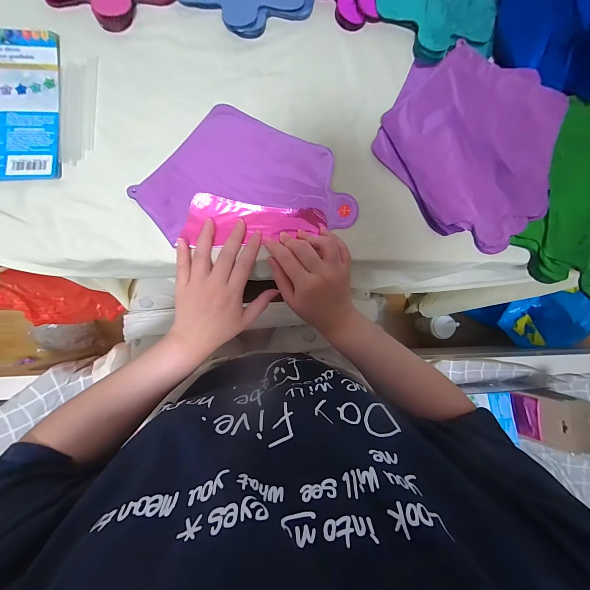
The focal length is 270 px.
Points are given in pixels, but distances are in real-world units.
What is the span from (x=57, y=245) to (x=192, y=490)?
319mm

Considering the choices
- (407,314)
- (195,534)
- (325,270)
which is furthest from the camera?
(407,314)

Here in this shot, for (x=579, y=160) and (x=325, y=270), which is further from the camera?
(x=579, y=160)

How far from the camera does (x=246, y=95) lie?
354 mm

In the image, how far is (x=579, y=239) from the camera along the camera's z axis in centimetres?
37.3

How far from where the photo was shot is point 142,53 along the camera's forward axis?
354mm

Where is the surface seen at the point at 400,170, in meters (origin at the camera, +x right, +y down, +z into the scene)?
(0.139, -0.164, 0.361)

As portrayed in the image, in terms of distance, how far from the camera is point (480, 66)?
374mm

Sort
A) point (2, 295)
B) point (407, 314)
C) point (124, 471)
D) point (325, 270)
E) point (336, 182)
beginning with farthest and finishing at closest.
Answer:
point (407, 314), point (2, 295), point (336, 182), point (325, 270), point (124, 471)

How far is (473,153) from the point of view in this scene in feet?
1.211

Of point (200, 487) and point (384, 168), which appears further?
point (384, 168)

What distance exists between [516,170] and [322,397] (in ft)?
1.265

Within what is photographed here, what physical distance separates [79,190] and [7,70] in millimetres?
172

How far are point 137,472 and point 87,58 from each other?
477 mm

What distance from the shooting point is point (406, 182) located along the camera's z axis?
1.189 ft

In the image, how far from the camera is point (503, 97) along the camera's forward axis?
0.371m

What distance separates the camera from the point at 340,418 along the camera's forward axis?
259mm

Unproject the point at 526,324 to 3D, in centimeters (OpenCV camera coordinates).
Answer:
(80.7, 10.2, 95.7)

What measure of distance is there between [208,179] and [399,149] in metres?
0.252

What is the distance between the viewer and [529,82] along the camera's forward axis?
1.207ft

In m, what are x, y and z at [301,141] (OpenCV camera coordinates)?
(0.009, -0.199, 0.356)

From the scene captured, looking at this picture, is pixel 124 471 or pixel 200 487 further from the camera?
pixel 124 471

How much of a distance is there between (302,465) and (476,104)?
489 millimetres
